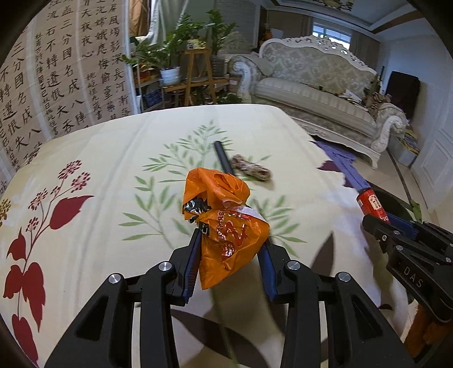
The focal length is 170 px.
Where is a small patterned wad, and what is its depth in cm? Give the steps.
Location: (250, 168)
Opposite edges: (231, 159), (270, 179)
Size in the image = sqrt((270 - 231)^2 + (179 - 159)^2) = 44 px
True size: about 5.4 cm
Distance from the camera = focal length * true size / size in the image = 170 * 5.4 / 44 = 20.9 cm
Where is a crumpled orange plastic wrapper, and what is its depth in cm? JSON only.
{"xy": [226, 218], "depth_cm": 9.6}
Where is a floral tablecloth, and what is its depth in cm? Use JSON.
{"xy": [99, 158], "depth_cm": 22.9}
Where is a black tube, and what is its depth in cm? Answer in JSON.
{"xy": [223, 157], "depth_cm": 22.2}
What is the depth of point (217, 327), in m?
0.098
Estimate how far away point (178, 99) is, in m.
1.339
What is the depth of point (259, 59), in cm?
152.1
